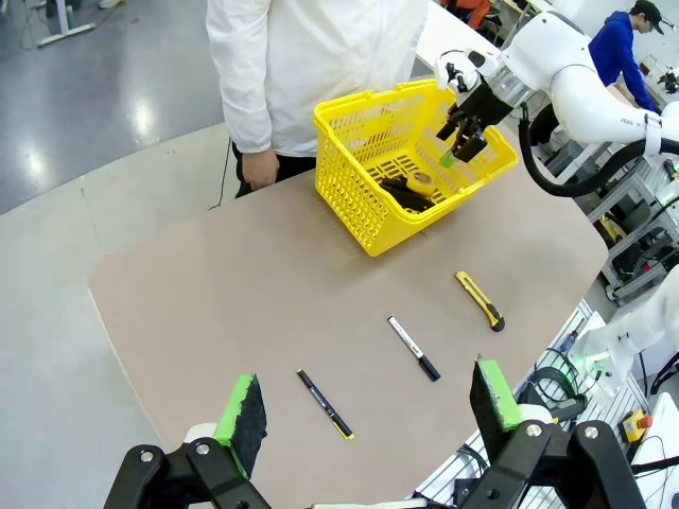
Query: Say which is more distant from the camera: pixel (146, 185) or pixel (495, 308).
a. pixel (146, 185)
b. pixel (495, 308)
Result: a.
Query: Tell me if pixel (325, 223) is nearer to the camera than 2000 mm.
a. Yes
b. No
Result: a.
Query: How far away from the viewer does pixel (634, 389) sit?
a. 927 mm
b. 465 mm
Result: a.
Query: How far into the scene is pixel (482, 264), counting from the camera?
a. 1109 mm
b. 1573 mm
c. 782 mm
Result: c.
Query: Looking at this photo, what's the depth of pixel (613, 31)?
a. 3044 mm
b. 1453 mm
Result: b.
